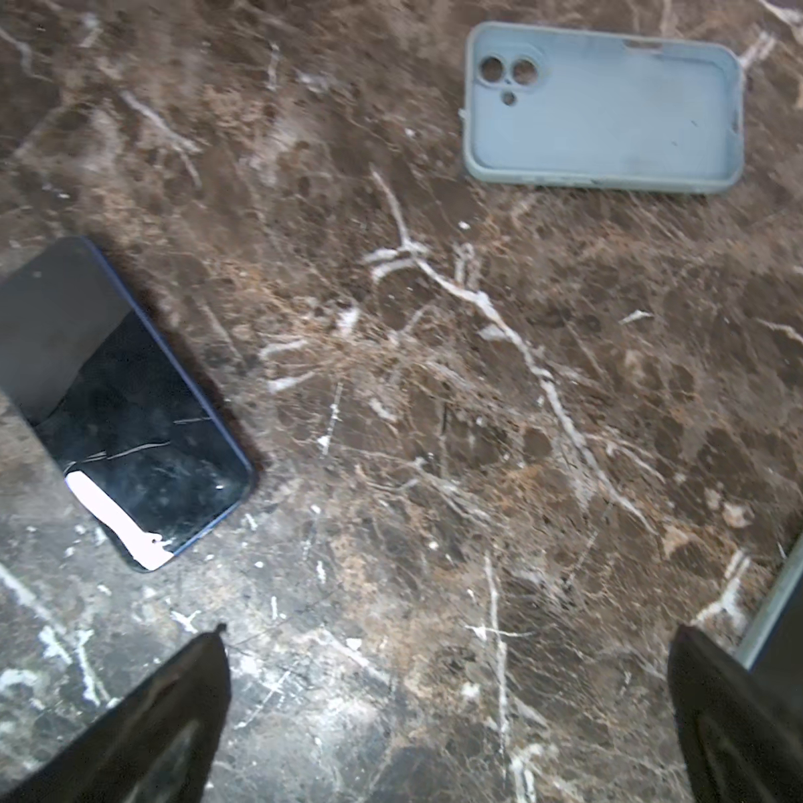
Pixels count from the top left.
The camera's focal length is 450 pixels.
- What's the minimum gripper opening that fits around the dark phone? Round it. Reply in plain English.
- Around 7 cm across.
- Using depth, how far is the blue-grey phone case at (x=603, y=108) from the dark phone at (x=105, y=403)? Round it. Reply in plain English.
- They're about 29 cm apart.
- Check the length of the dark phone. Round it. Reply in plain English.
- Around 15 cm long.
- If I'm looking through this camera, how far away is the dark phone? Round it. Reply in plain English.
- Maybe 21 cm.
